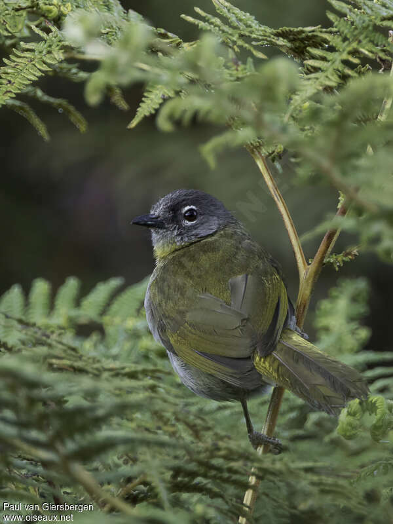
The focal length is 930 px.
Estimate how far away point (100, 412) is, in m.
0.248
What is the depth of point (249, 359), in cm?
40.6
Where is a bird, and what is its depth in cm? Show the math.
Pixel: (232, 313)
Edge pixels: (151, 207), (336, 415)
Size in pixels = sqrt((336 - 151)^2 + (415 - 207)^2) = 278 px
Real size: about 13.0 cm
Depth = focal length * real size / size in pixels = 930 * 13.0 / 278 = 43.5 cm
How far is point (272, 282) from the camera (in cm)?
43.4
